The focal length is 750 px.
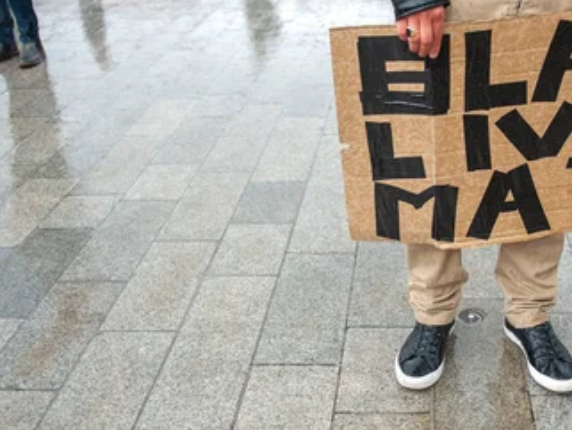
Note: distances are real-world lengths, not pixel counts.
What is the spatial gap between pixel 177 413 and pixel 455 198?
1101 millimetres

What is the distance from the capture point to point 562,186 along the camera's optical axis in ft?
7.23

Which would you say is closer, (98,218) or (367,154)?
(367,154)

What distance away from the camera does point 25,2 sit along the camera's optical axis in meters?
6.01

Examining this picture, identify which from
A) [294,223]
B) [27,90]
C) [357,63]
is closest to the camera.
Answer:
[357,63]

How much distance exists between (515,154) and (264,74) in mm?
3545

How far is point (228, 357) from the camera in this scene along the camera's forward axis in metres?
2.66

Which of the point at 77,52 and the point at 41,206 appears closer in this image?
the point at 41,206

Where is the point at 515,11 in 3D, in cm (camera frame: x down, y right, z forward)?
(-57, 65, 204)

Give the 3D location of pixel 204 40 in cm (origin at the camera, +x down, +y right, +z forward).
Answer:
(-149, -69, 649)

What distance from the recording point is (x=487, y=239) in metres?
2.24

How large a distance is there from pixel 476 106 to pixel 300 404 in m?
1.09

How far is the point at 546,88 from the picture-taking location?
6.83 feet

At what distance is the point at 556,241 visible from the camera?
2313mm

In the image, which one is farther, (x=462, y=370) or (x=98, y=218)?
(x=98, y=218)

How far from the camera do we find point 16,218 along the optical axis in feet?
12.4

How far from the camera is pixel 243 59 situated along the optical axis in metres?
5.86

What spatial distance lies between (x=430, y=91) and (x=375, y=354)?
985mm

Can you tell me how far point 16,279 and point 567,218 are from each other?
2232mm

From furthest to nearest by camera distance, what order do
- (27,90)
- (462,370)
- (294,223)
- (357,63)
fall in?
(27,90)
(294,223)
(462,370)
(357,63)

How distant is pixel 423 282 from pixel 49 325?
143 cm

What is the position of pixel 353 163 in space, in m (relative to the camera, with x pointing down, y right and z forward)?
(-0.15, 0.20, 2.23)

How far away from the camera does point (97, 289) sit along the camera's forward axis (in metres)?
3.14
